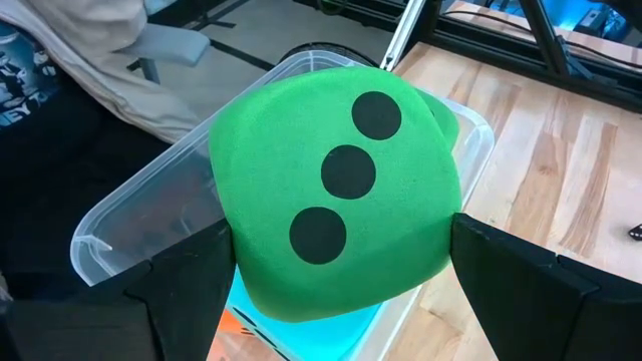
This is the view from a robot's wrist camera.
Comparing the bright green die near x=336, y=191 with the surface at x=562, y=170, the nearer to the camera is the bright green die near x=336, y=191.
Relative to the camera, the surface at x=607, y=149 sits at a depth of 424 millimeters.
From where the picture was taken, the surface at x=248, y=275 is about 101 millimeters away.
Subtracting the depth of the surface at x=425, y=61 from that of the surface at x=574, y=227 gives -185 millimeters.
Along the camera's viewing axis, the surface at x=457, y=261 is 100 millimeters out.
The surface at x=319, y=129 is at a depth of 105 millimeters.
